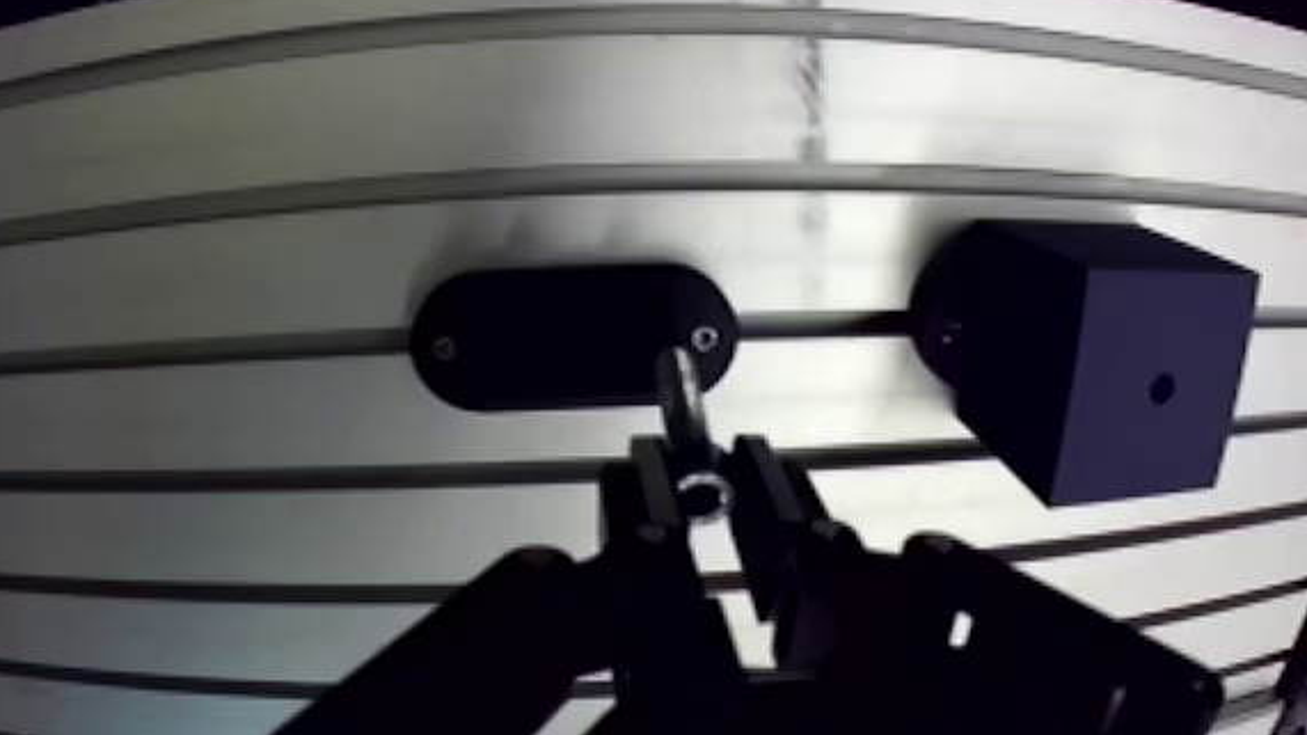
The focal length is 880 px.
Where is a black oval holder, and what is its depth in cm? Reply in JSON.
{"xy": [541, 335], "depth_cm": 27.2}
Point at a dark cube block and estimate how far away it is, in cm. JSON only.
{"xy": [1090, 362], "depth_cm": 21.5}
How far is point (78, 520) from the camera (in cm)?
31.5
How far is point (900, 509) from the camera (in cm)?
31.0
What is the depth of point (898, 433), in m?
0.300
